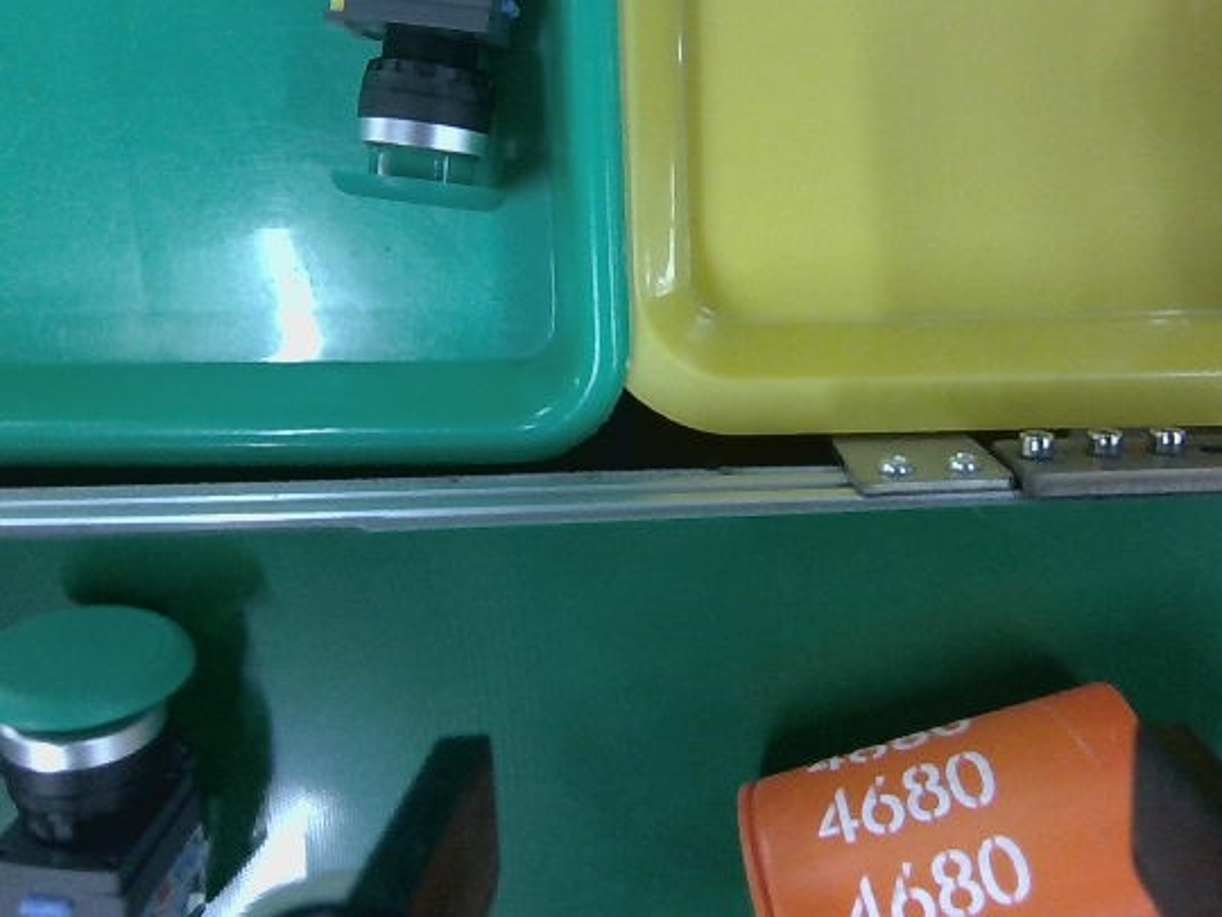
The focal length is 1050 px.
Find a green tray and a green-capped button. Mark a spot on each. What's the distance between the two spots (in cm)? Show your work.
Green tray: pixel (209, 306), depth ≈ 26.9 cm
Green-capped button: pixel (82, 669), depth ≈ 21.8 cm
Offset in the image plane ≈ 7.9 cm
Depth offset = 26.9 - 21.8 = 5.1 cm
Distance = √(offset in the image plane² + depth offset²) = √(7.9² + 5.1²) = 9.4 cm
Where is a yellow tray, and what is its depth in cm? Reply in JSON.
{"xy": [962, 164], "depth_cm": 27.0}
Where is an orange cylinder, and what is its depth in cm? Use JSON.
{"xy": [999, 813], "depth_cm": 21.9}
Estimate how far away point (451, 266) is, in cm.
26.8
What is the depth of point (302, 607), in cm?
21.9
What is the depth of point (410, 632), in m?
0.22
